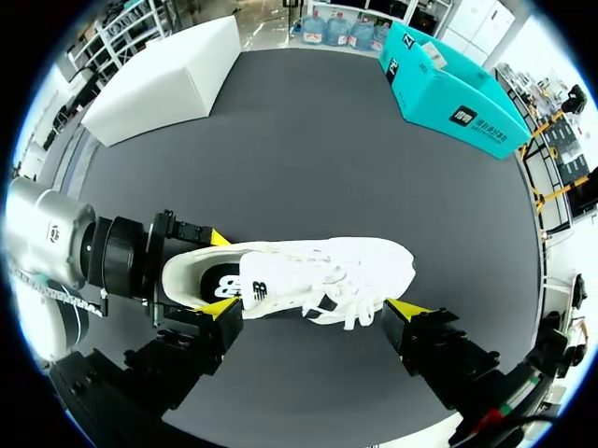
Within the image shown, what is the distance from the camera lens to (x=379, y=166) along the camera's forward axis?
0.308 meters

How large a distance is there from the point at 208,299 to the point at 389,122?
1.413ft

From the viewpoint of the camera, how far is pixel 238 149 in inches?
11.59

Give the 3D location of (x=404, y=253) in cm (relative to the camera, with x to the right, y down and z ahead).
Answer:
(11.1, 2.9, 22.0)

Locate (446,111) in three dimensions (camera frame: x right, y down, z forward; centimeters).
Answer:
(27.5, -24.4, 28.0)

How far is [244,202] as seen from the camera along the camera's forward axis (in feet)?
0.907

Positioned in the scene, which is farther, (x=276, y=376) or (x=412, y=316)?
(x=276, y=376)

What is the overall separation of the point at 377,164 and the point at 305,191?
0.445 feet

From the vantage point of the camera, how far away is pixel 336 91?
0.343 m

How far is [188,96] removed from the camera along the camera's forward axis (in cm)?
23.9

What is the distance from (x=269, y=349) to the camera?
9.22 inches

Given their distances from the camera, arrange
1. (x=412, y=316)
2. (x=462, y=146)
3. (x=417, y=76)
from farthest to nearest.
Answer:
(x=462, y=146)
(x=417, y=76)
(x=412, y=316)

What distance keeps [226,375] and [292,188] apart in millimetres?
311

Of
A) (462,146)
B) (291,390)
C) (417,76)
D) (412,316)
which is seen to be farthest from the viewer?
(462,146)

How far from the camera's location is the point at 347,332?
0.812 feet

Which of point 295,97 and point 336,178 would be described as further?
point 295,97

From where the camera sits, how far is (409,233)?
0.941 feet

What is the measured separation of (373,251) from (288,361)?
19.4cm

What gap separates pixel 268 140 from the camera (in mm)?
302

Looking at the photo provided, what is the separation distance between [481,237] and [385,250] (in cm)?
28.7

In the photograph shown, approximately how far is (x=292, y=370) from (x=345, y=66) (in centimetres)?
64.9

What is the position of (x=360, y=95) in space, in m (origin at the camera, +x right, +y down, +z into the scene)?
(0.103, -0.292, 0.346)
